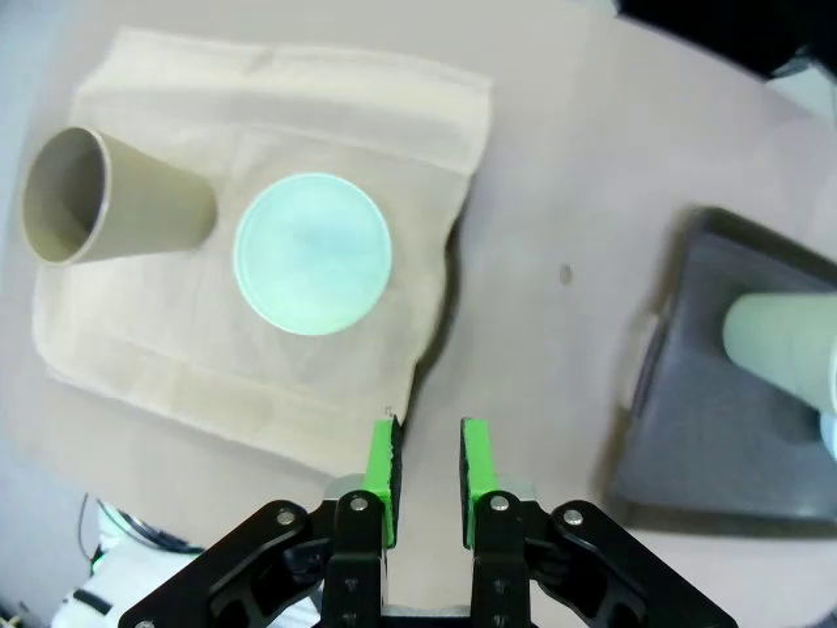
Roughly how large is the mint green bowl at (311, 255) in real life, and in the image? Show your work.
Real size ≈ 11.5 cm
Edge pixels: (313, 173), (313, 335)
Size in pixels = 335 - 173 = 162 px
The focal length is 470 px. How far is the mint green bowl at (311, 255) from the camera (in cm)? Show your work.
Depth = focal length × real size / size in pixels = 470 × 11.5 / 162 = 33.4 cm
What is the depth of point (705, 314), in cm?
36.0
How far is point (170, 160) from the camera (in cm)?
36.5
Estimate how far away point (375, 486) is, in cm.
11.4
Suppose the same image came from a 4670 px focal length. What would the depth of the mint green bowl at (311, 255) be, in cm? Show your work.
Depth = focal length × real size / size in pixels = 4670 × 11.5 / 162 = 331.5 cm
